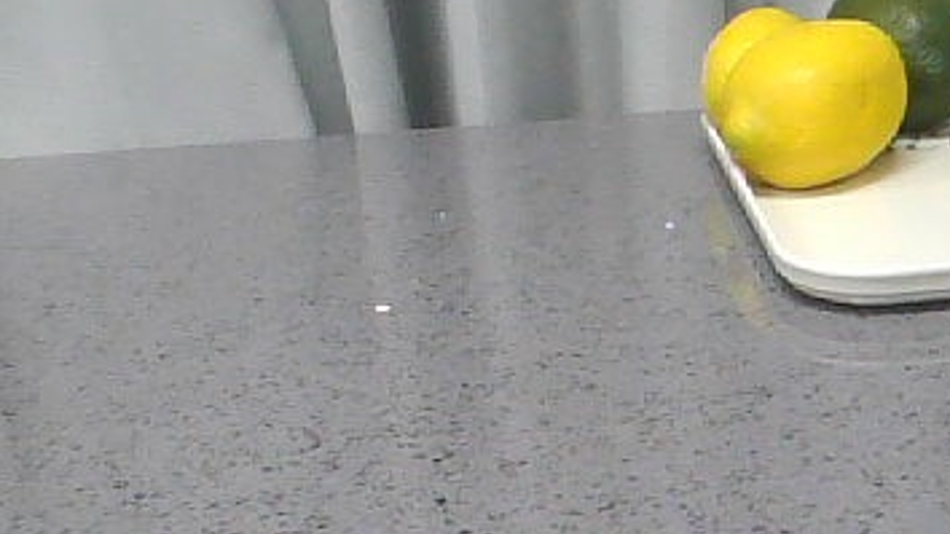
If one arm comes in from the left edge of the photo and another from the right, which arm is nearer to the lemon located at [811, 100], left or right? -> right
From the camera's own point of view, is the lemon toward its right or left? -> right
